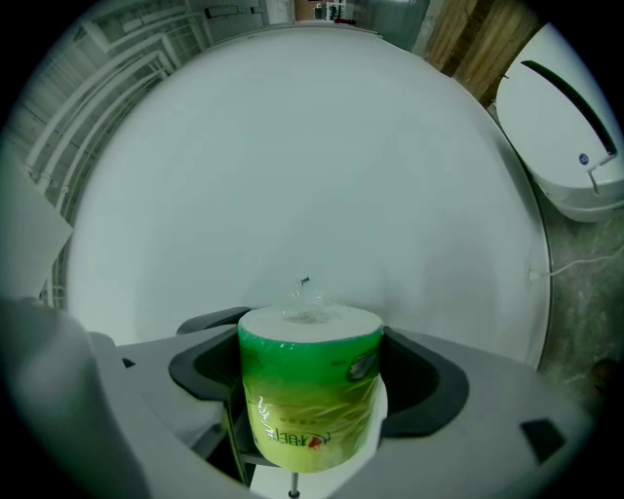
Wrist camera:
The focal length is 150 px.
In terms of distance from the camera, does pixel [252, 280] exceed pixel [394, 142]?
nope
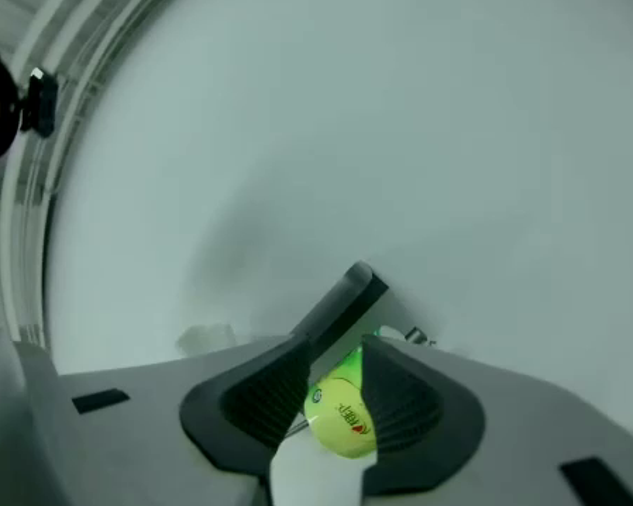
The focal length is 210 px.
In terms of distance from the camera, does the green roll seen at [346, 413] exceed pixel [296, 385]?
yep
